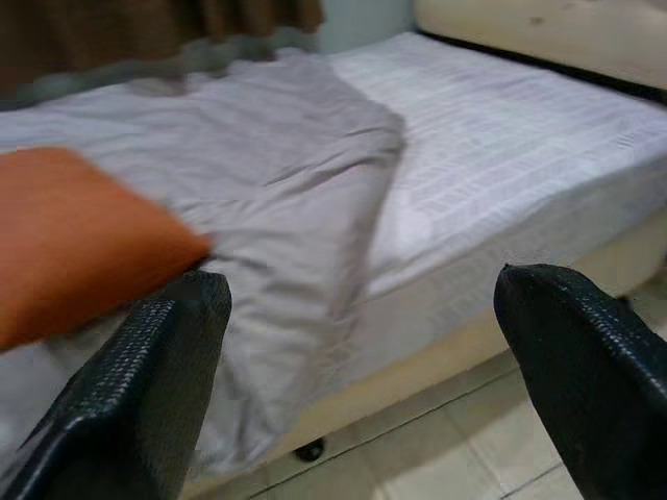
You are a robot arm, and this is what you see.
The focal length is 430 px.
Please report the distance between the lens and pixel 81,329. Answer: 0.483 m.
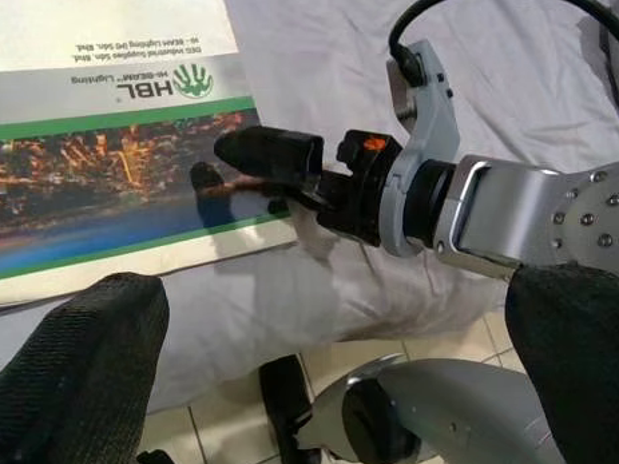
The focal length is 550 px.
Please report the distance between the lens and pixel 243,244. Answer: 0.335 m.
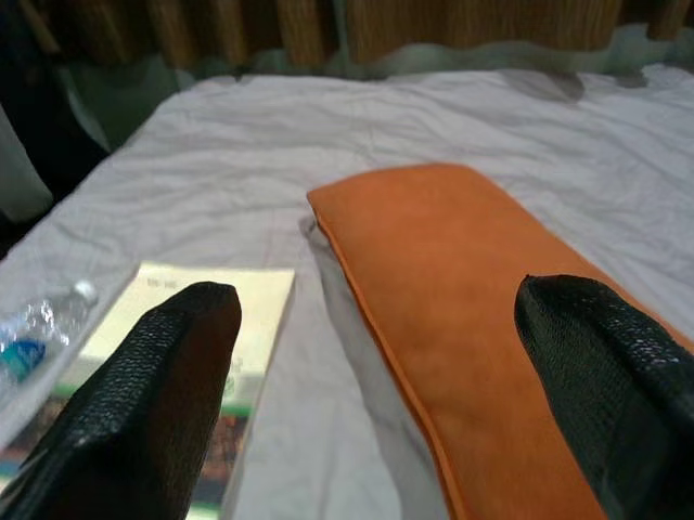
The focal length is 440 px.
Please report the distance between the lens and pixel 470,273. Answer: 0.368 m.
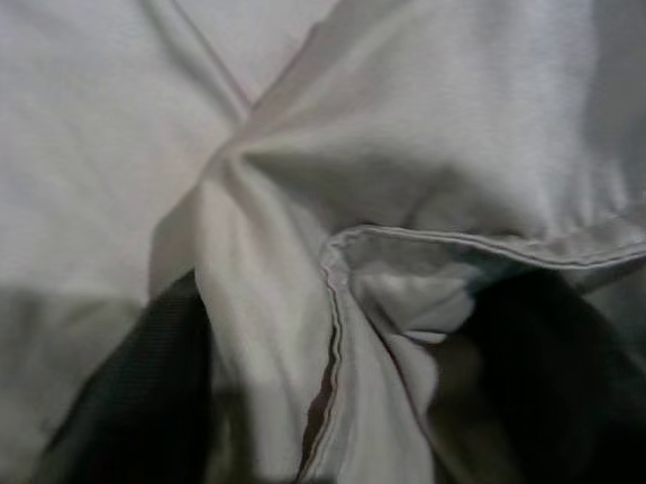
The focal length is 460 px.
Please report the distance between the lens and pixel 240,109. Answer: 0.115 m.
